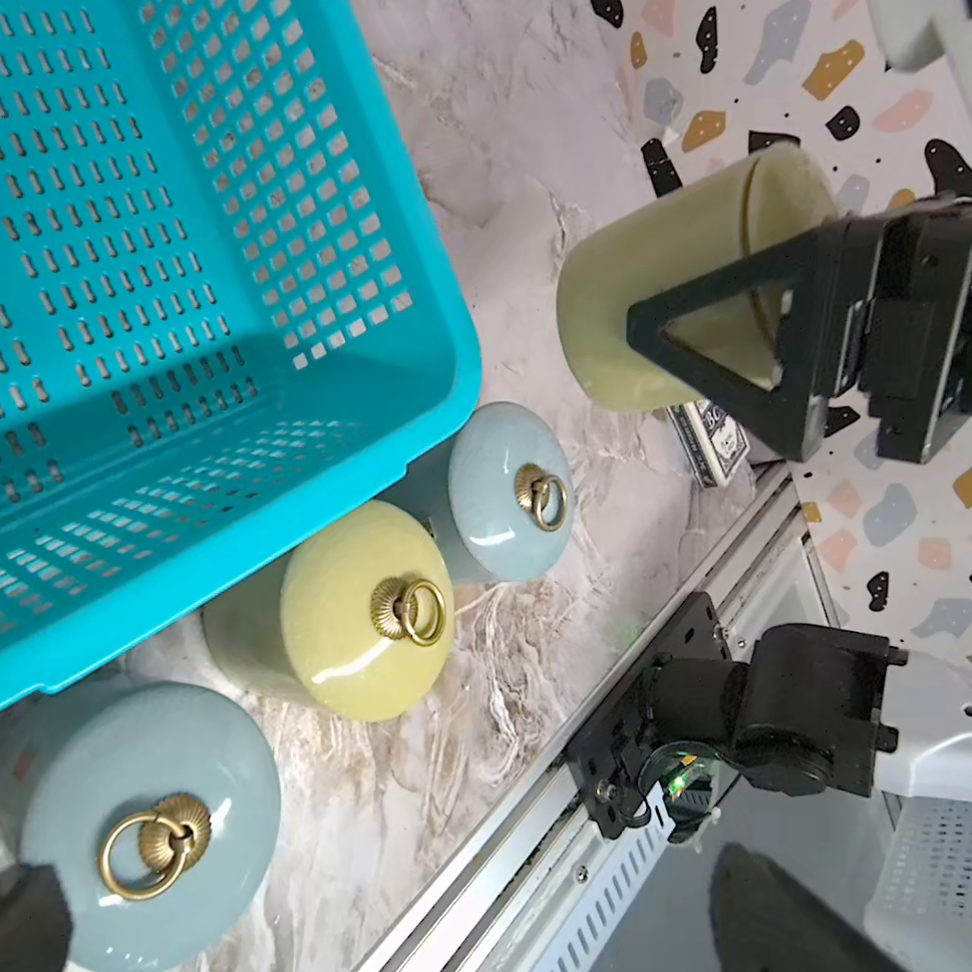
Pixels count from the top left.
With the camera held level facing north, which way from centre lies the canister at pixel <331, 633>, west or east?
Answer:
west
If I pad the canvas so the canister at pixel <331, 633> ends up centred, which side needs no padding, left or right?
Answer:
right
